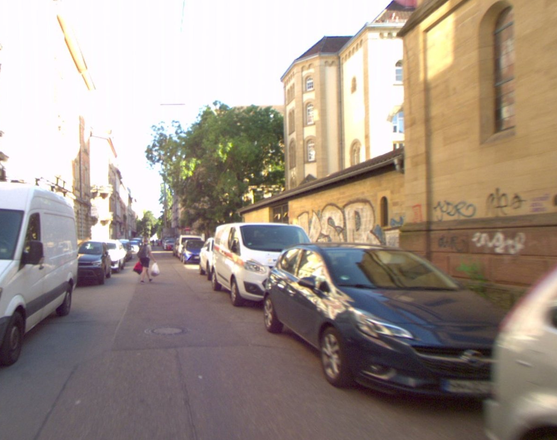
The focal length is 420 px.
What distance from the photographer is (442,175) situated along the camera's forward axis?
10737 mm

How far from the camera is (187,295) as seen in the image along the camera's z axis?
11.6 m

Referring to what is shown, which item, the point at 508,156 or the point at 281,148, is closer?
the point at 508,156

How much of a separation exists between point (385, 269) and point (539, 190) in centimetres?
399

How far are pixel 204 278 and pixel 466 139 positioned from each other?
31.9ft

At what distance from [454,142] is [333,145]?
2335 cm

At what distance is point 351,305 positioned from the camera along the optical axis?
4.69 meters

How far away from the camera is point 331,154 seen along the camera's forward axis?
33349mm

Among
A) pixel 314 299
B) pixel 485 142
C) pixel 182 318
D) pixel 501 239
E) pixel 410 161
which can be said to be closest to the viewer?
pixel 314 299

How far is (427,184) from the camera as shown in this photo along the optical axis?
36.3ft

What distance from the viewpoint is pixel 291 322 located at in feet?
19.3

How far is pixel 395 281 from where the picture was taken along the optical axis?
6391 mm

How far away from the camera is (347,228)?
15.8 metres

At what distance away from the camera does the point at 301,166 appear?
3374 cm

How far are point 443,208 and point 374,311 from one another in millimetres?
6704

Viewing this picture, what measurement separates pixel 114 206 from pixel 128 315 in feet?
176

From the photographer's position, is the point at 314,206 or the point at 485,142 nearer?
the point at 485,142

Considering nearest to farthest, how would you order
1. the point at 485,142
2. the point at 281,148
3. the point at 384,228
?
the point at 485,142 < the point at 384,228 < the point at 281,148

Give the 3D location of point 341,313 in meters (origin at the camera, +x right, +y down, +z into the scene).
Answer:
(0.58, 0.97, 4.71)

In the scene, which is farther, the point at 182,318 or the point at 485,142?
the point at 485,142

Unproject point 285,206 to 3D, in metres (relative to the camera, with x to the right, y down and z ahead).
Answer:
(0.06, -0.68, 22.98)

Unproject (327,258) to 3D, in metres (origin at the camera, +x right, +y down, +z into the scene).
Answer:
(0.53, 0.49, 5.77)

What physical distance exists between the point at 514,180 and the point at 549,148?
2.56ft
